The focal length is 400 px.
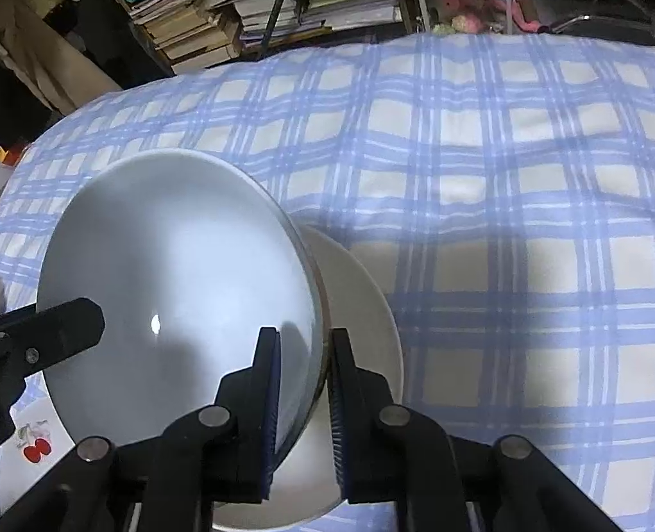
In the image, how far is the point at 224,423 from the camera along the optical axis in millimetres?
75

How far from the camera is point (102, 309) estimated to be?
14.1cm

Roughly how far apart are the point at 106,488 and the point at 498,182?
231mm

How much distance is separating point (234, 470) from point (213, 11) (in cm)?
105.0

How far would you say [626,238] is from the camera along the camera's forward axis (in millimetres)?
168

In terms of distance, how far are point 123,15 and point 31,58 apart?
29.3 cm

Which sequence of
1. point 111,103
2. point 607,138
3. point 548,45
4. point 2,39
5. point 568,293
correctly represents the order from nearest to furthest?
point 568,293 → point 607,138 → point 548,45 → point 111,103 → point 2,39

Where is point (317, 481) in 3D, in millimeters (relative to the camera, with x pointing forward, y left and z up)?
(134, 3, -82)

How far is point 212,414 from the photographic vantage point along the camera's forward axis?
0.256 feet

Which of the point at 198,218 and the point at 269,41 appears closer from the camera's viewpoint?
the point at 198,218

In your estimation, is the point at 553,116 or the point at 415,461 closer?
the point at 415,461

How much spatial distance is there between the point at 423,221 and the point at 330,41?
2.934 feet

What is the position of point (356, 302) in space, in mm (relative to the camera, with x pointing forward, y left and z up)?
(144, -11, -14)

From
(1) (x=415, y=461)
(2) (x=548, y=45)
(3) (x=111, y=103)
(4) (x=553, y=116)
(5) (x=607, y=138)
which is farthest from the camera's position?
(3) (x=111, y=103)

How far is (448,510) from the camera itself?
54 millimetres

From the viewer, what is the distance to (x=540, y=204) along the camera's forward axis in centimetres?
19.6

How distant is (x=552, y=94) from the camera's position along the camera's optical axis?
228mm

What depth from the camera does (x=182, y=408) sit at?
148 millimetres

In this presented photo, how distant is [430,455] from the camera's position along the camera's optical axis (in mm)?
68

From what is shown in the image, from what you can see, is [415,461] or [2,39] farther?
[2,39]

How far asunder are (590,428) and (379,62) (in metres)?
0.290

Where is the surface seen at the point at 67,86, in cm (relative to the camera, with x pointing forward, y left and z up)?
(86.1, 73.6, 50.4)

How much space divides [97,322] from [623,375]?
235 mm
